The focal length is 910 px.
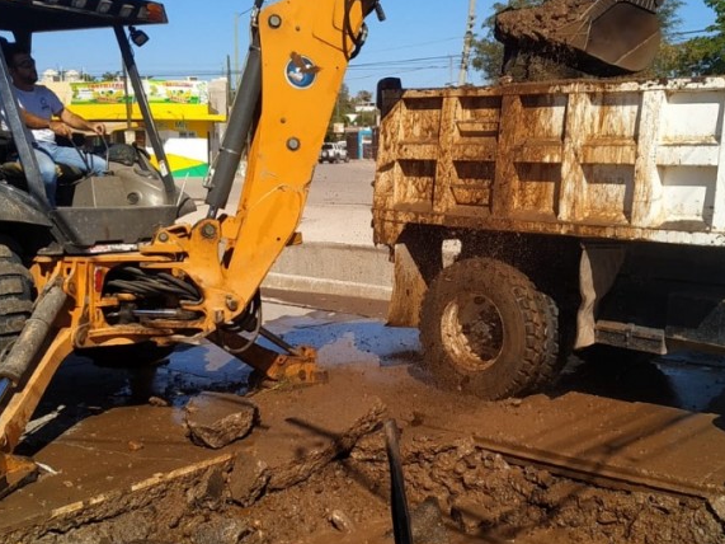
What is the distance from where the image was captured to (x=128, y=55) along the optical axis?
7075 mm

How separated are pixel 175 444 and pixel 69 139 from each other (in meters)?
2.29

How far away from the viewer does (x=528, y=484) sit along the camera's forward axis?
5757 millimetres

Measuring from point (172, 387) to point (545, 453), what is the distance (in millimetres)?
3185

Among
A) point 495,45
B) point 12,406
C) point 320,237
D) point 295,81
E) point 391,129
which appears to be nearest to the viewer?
point 12,406

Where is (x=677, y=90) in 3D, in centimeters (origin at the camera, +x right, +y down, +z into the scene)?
(205, -118, 582)

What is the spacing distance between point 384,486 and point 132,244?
2374 mm

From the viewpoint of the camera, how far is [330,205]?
23840 mm

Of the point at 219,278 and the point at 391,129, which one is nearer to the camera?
the point at 219,278

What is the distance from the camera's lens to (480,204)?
7.04 metres

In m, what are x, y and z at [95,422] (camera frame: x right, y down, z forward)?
(-1.82, 1.03, 6.35)

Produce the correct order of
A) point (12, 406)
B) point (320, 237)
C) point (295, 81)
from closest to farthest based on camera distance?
point (12, 406), point (295, 81), point (320, 237)

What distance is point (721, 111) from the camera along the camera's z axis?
5.64 metres

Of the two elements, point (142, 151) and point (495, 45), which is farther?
point (495, 45)

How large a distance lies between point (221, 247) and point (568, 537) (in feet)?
9.82

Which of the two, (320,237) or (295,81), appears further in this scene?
(320,237)

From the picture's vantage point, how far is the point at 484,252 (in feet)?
23.7

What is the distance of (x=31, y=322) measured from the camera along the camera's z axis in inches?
217

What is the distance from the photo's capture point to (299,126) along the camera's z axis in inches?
250

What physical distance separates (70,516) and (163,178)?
2849 millimetres

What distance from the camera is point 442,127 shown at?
7.19 m

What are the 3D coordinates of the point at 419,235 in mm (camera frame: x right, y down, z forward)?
(485, -307, 7702)

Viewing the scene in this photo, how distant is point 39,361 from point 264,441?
146cm
